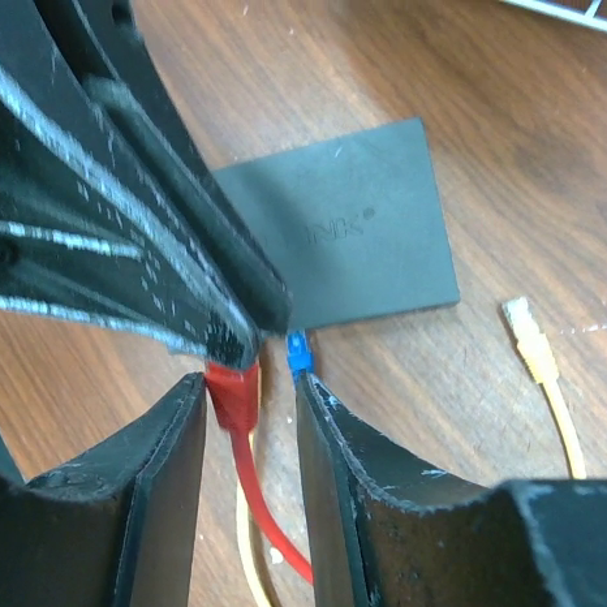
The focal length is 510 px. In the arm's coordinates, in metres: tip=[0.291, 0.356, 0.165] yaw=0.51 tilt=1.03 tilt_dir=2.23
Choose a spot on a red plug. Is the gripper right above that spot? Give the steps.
Red plug: pixel (233, 397)
Where the gripper would land: (249, 382)
Error right in the image ~ -0.002 m
Error up in the image ~ -0.005 m
Image right, in the arm's axes = (cos(yaw), sin(yaw)) = (cos(0.51), sin(0.51)) = (0.873, 0.488)
Image up, in the arm's axes = (-sin(yaw), cos(yaw)) = (-0.488, 0.873)
Move = error right * image right + error up * image up = -0.002 * (0.873, 0.488) + (-0.005) * (-0.488, 0.873) = (0.001, -0.005) m
Goal = tip + move = (0.291, 0.356) + (0.001, -0.005) = (0.292, 0.351) m
Length of the move = sqrt(0.001**2 + (-0.005)**2) = 0.005 m
Lined up (within 0.02 m)? 0.005 < 0.02, so yes
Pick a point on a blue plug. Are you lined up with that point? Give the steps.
Blue plug: pixel (298, 352)
Where the gripper would land: (249, 382)
Error right in the image ~ -0.007 m, after correcting for the viewing angle (in raw pixels, the point is right of the landing spot)
Error up in the image ~ 0.018 m
Image right, in the arm's axes = (cos(yaw), sin(yaw)) = (cos(0.51), sin(0.51)) = (0.873, 0.488)
Image up, in the arm's axes = (-sin(yaw), cos(yaw)) = (-0.488, 0.873)
Move = error right * image right + error up * image up = -0.007 * (0.873, 0.488) + 0.018 * (-0.488, 0.873) = (-0.015, 0.012) m
Goal = tip + move = (0.291, 0.356) + (-0.015, 0.012) = (0.276, 0.368) m
Length of the move = sqrt((-0.015)**2 + 0.012**2) = 0.019 m
Lined up (within 0.02 m)? 0.019 < 0.02, so yes
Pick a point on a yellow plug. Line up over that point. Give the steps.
Yellow plug: pixel (526, 332)
Where the gripper would land: (249, 382)
Error right in the image ~ 0.108 m
Error up in the image ~ 0.025 m
Image right, in the arm's axes = (cos(yaw), sin(yaw)) = (cos(0.51), sin(0.51)) = (0.873, 0.488)
Image up, in the arm's axes = (-sin(yaw), cos(yaw)) = (-0.488, 0.873)
Move = error right * image right + error up * image up = 0.108 * (0.873, 0.488) + 0.025 * (-0.488, 0.873) = (0.082, 0.075) m
Goal = tip + move = (0.291, 0.356) + (0.082, 0.075) = (0.373, 0.431) m
Length of the move = sqrt(0.082**2 + 0.075**2) = 0.111 m
Lined up to begin with (within 0.02 m)? 0.111 >= 0.02, so no
